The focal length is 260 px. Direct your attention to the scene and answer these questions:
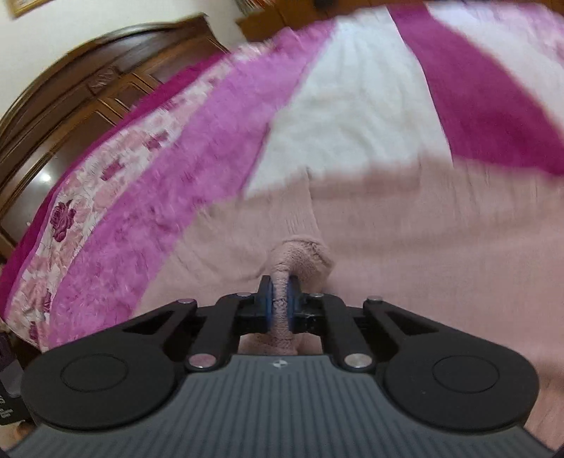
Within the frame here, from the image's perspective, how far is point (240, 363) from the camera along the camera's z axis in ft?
0.182

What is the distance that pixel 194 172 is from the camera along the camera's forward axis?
1.551ft

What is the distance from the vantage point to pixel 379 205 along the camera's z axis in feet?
0.822

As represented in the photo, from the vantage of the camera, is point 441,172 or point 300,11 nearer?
point 441,172

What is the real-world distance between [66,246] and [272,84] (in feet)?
2.332

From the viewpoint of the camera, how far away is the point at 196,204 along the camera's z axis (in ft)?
1.355

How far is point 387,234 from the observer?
0.225 metres

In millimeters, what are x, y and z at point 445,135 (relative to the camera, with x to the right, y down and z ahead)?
(206, -107, 273)

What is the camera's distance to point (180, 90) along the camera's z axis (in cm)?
98.5

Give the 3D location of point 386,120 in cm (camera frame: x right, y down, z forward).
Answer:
(15.2, -14.5, 34.1)

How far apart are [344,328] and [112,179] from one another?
760 mm

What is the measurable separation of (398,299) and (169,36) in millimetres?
1843

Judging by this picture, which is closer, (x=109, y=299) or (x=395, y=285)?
(x=395, y=285)

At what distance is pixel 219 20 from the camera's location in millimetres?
1758

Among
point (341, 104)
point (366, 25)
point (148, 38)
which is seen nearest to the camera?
point (341, 104)

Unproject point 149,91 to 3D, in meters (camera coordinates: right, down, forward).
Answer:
(-0.657, -0.645, 1.091)

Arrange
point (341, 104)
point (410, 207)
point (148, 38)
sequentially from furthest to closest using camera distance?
point (148, 38)
point (341, 104)
point (410, 207)

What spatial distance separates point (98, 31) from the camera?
883mm

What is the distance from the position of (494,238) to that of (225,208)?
31.7 cm

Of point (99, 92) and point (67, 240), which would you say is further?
point (99, 92)

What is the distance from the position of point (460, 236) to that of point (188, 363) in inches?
8.62

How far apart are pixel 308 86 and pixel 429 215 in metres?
0.435

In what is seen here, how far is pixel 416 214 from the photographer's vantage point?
224 millimetres
